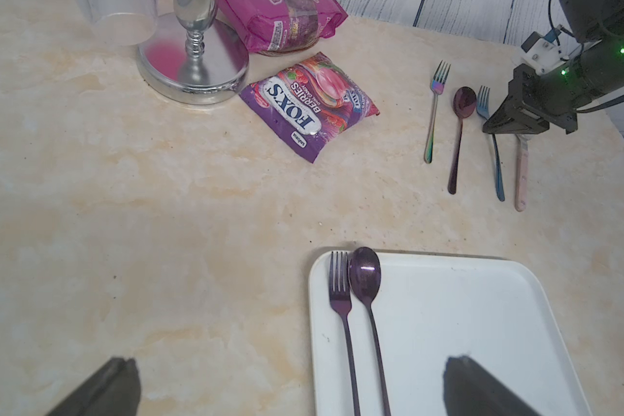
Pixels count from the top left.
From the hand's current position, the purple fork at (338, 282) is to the right.
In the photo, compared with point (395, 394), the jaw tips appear higher.
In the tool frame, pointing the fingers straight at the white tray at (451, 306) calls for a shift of 19.5 cm right and 19.8 cm down.
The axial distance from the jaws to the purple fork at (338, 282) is 18.8 cm.
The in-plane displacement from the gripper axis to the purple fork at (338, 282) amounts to 6.4 cm right and 15.4 cm down.
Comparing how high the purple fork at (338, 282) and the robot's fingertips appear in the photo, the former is higher.
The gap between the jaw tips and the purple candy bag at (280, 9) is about 40.9 cm.
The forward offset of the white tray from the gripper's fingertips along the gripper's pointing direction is 19.9 cm.
